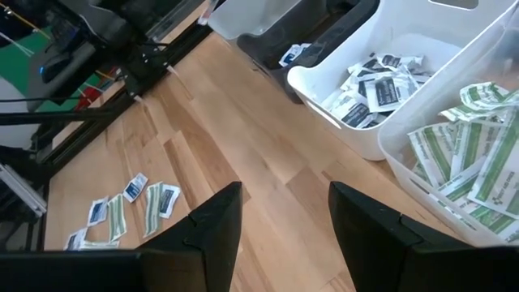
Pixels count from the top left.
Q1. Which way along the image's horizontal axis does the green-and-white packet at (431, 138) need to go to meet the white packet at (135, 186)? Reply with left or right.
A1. left

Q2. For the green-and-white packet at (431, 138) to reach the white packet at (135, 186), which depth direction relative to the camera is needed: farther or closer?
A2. farther

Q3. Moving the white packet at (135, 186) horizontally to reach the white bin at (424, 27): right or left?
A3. right

